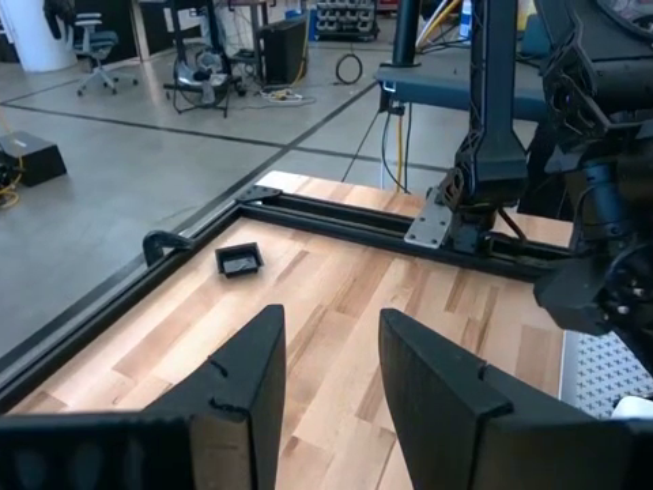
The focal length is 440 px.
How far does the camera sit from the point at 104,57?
14.629 ft

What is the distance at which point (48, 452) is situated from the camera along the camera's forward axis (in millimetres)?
34

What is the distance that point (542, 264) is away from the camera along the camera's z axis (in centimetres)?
58.7

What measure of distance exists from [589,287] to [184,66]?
424.2cm

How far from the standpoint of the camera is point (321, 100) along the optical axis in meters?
4.116

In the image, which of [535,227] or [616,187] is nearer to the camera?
[616,187]

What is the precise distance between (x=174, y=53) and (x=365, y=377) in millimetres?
5667

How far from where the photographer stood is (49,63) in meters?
4.709

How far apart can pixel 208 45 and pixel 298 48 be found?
93.6 cm

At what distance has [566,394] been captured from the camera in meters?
0.439

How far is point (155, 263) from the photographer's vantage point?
1.979ft

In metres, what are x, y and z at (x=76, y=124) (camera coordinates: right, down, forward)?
(-2.203, -1.063, 3.728)

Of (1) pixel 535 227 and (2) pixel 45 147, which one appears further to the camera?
(2) pixel 45 147

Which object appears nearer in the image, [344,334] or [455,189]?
[344,334]

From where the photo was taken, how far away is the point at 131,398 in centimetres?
43.5

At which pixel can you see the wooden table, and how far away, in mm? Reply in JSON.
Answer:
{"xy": [332, 327], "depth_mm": 520}

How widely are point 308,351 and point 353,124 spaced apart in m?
3.243

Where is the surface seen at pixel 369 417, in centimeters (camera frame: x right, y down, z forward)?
(4.0, 16.4, 42.0)
